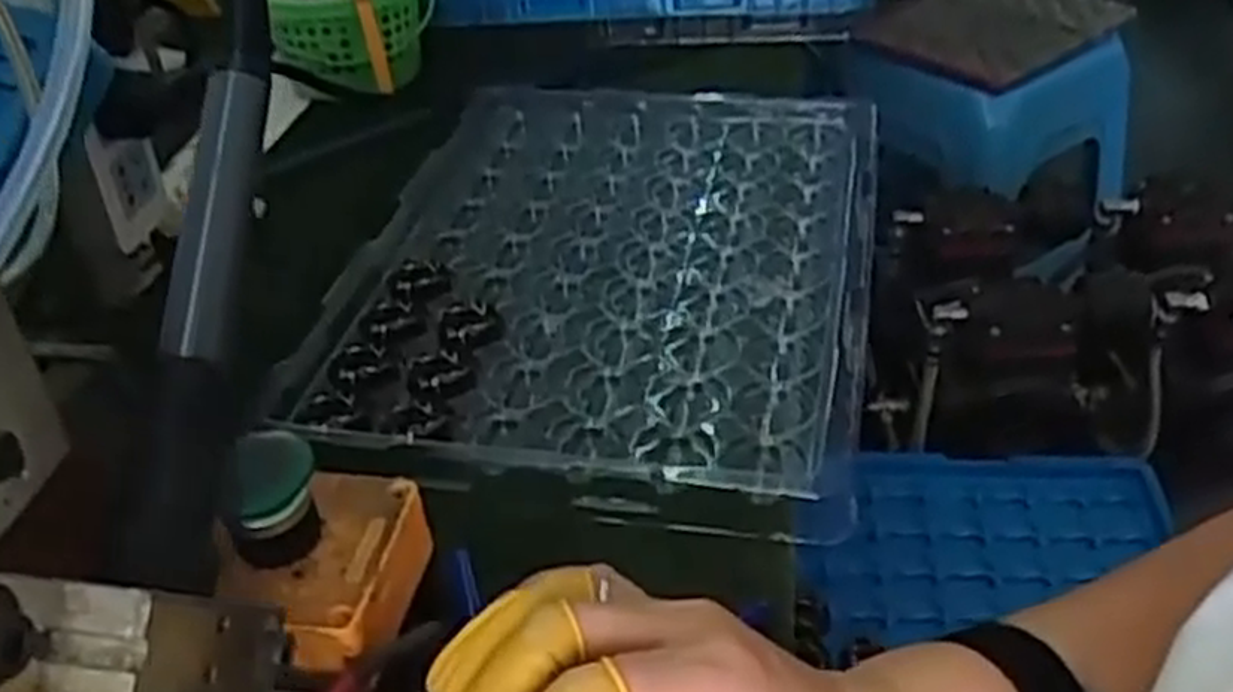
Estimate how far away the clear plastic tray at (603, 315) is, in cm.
62.9
